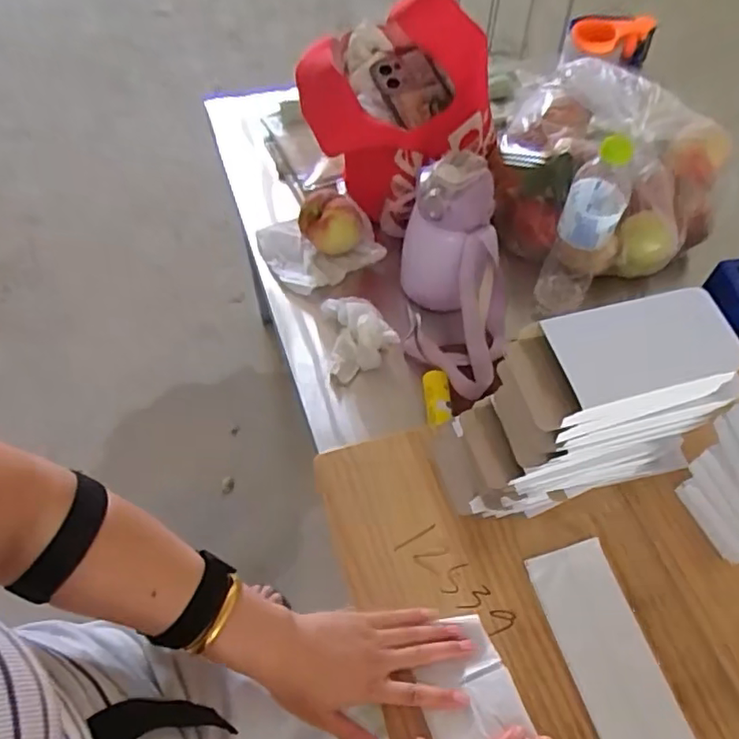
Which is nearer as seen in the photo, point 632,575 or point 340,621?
point 340,621

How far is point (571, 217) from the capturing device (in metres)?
0.712

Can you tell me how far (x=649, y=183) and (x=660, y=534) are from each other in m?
0.470

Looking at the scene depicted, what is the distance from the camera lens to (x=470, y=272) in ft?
2.494

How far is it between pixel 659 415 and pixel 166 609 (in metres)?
0.406

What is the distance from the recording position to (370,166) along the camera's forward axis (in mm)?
941

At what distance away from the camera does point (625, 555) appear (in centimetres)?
56.2

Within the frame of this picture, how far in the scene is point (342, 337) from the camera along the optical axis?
782mm

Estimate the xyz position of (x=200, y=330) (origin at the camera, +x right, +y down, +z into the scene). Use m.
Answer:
(-0.382, -0.076, 1.489)

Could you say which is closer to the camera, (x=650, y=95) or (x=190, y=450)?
(x=650, y=95)

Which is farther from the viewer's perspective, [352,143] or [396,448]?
[352,143]

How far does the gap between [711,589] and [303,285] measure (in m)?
0.612

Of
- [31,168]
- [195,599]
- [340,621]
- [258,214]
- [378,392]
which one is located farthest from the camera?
[31,168]

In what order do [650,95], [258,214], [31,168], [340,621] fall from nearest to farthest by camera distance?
[340,621]
[650,95]
[258,214]
[31,168]

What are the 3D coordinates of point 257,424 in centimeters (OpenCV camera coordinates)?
(-22.5, 12.3, 127.8)

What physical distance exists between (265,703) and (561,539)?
312mm

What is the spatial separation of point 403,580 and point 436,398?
0.755ft

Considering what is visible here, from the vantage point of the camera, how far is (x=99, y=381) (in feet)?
5.122

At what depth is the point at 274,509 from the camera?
3.785 feet

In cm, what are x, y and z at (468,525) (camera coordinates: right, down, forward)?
(9.8, 15.4, 57.6)

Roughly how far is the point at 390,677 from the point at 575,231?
0.518 meters

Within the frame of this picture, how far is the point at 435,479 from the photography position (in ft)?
1.973

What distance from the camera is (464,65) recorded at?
810mm
